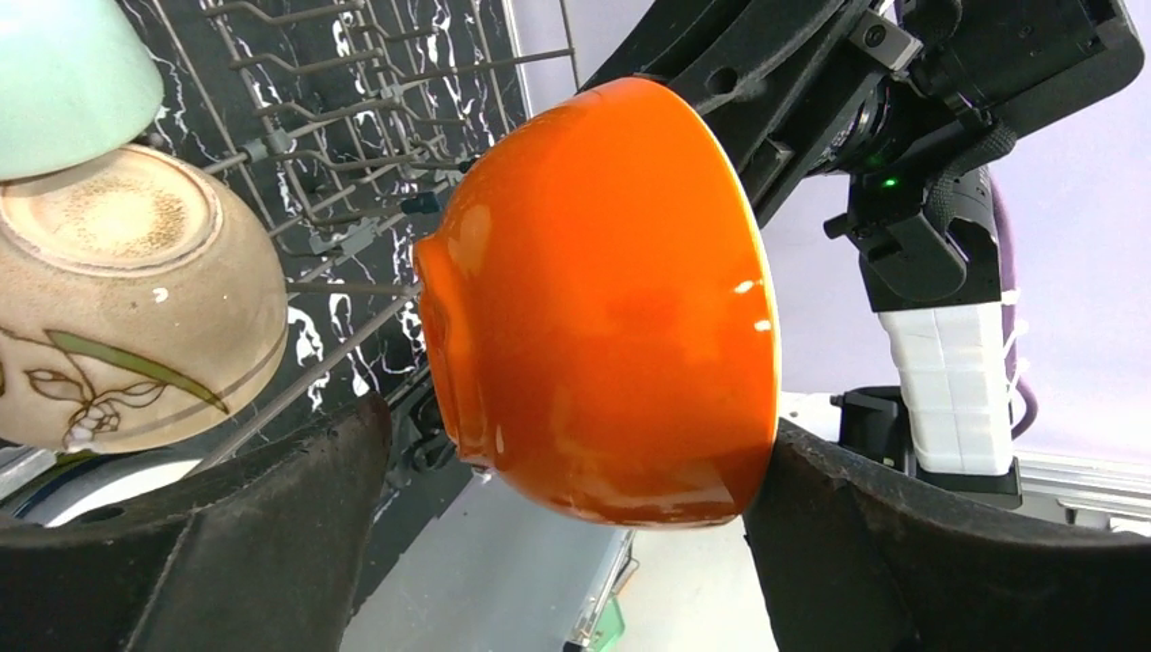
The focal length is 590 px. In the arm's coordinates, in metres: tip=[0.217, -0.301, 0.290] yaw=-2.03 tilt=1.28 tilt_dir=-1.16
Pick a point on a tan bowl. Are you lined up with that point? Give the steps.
Tan bowl: at (145, 299)
Going straight down, the gripper lands at: (218, 372)
Error right in the image ≈ -0.025 m
Error up in the image ≈ 0.026 m
Image right, in the arm's axes = (cos(yaw), sin(yaw)) = (cos(-2.03), sin(-2.03)) = (-0.443, -0.896)
Image up, in the arm's axes = (-sin(yaw), cos(yaw)) = (0.896, -0.443)
Move = error right × image right + error up × image up = -0.025 × (-0.443, -0.896) + 0.026 × (0.896, -0.443) = (0.034, 0.011) m
Goal = tip + move = (0.217, -0.301) + (0.034, 0.011) = (0.251, -0.290) m
Distance to move = √(0.034² + 0.011²) = 0.036 m
Lined up (within 0.02 m)? 0.036 ≥ 0.02, so no
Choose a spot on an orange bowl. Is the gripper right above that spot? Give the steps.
Orange bowl: at (597, 304)
Going straight down, the gripper lands at: (218, 372)
Error right in the image ≈ -0.033 m (as if seen from straight overhead; perspective puts the point's pixel right of the landing spot)
Error up in the image ≈ 0.025 m
Image right, in the arm's axes = (cos(yaw), sin(yaw)) = (cos(-2.03), sin(-2.03)) = (-0.443, -0.896)
Image up, in the arm's axes = (-sin(yaw), cos(yaw)) = (0.896, -0.443)
Move = error right × image right + error up × image up = -0.033 × (-0.443, -0.896) + 0.025 × (0.896, -0.443) = (0.037, 0.018) m
Goal = tip + move = (0.217, -0.301) + (0.037, 0.018) = (0.254, -0.283) m
Distance to move = √(0.037² + 0.018²) = 0.041 m
Lined up (within 0.02 m)? 0.041 ≥ 0.02, so no
